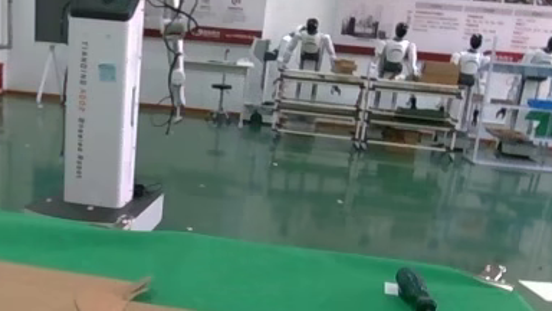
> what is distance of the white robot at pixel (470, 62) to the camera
594 cm
